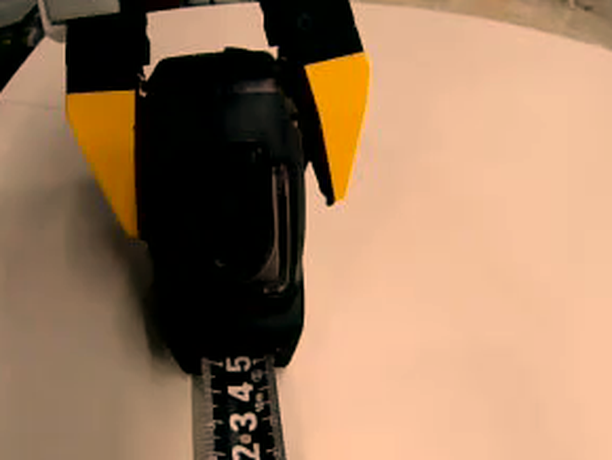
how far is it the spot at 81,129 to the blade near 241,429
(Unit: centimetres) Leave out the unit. 10
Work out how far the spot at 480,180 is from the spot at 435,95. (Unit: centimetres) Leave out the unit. 8
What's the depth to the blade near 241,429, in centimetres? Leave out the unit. 12
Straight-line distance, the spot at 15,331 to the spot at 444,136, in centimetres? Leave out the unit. 23
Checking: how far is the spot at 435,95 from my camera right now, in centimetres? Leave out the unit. 27
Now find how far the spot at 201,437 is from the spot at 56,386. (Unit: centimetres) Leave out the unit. 6
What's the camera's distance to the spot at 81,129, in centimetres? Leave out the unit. 12
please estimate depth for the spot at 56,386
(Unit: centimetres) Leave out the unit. 13
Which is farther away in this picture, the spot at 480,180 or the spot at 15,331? spot at 480,180
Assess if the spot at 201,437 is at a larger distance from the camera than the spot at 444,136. No.
